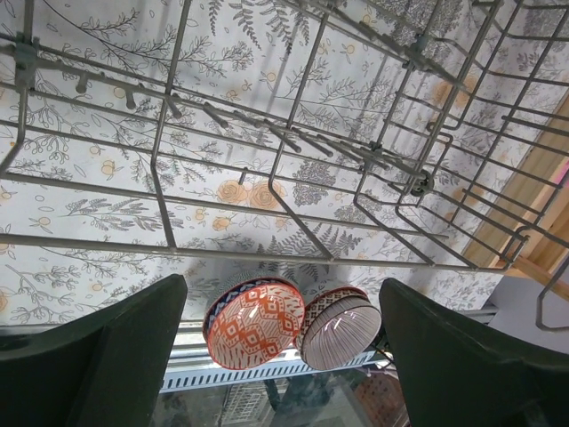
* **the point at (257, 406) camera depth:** 59 centimeters
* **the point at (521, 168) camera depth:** 55 centimeters
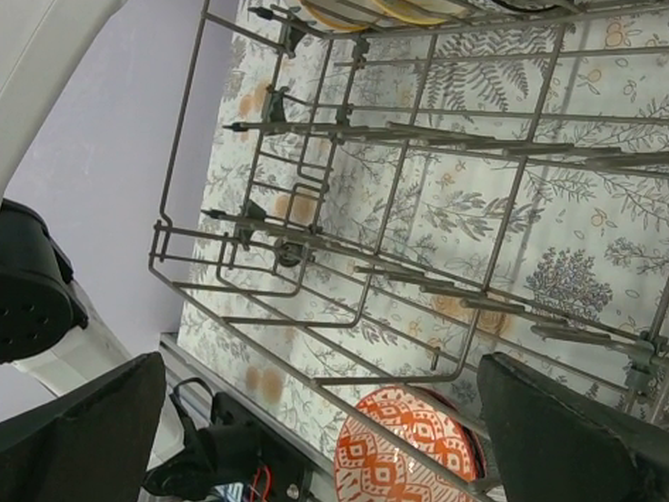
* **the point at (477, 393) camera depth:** 41 centimeters
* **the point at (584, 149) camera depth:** 37 centimeters
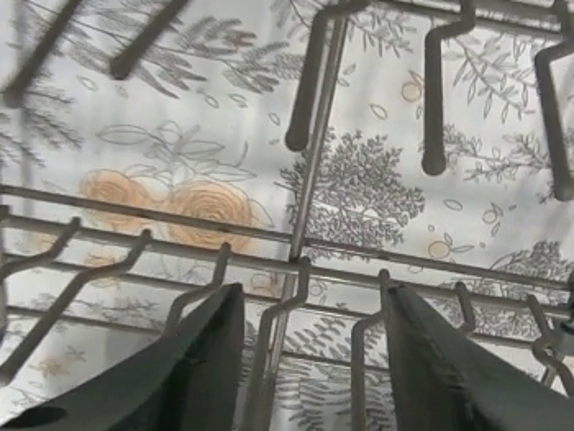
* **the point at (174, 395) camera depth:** 9 centimeters
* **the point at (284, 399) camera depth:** 32 centimeters
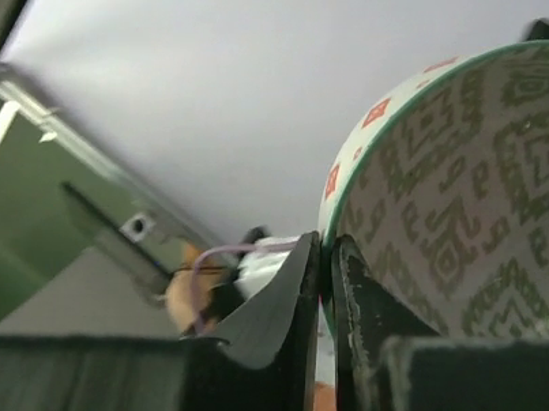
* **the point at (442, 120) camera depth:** 18 centimeters
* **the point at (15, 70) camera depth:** 98 centimeters
